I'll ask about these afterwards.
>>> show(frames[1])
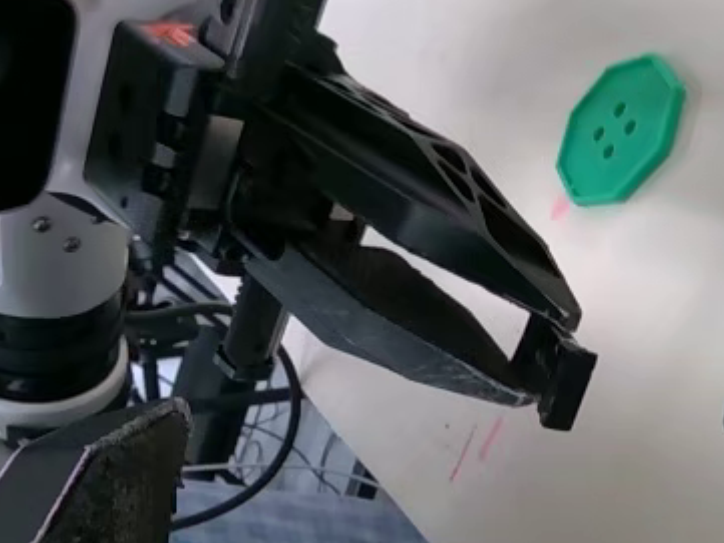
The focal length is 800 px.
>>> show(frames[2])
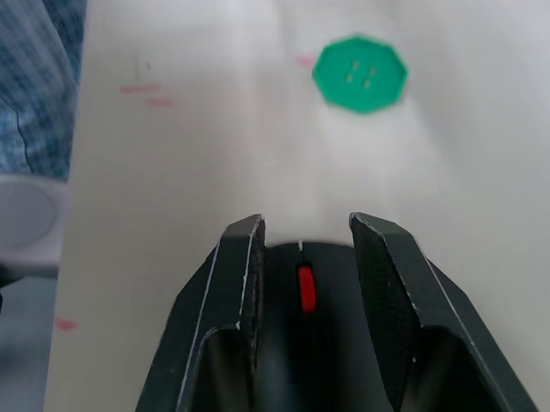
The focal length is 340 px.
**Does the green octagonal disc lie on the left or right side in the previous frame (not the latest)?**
Right.

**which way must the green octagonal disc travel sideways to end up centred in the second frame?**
Left.

